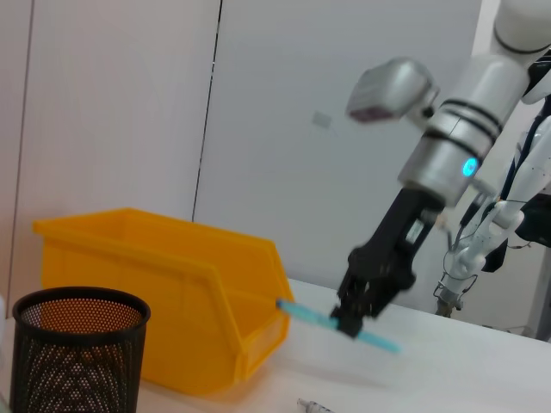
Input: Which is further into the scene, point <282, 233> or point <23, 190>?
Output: point <282, 233>
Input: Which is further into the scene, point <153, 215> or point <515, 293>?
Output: point <515, 293>
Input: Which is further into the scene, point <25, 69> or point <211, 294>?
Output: point <25, 69>
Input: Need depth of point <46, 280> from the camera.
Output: 47.9 centimeters
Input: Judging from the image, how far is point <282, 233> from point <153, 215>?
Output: 33.5 centimeters
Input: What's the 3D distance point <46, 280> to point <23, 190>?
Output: 10.9 centimeters
